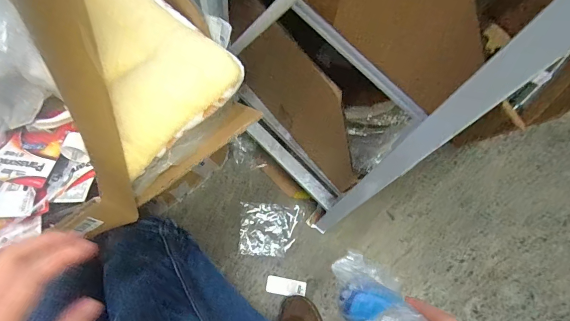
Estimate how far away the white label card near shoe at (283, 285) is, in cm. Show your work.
Opposite edges: (266, 283), (305, 291)
True span across the line of sight ≈ 9.5 cm
Span in the image = sqrt((305 - 266)^2 + (291 - 283)^2) = 40 px
Focal length ≈ 340 px
Depth = focal length * true span / span in the image = 340 * 9.5 / 40 = 80.8 cm
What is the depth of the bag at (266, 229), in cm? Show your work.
Opposite edges: (241, 216), (301, 216)
True span across the line of sight ≈ 14.7 cm
Span in the image = 301 - 241 = 60 px
Depth = focal length * true span / span in the image = 340 * 14.7 / 60 = 83.3 cm
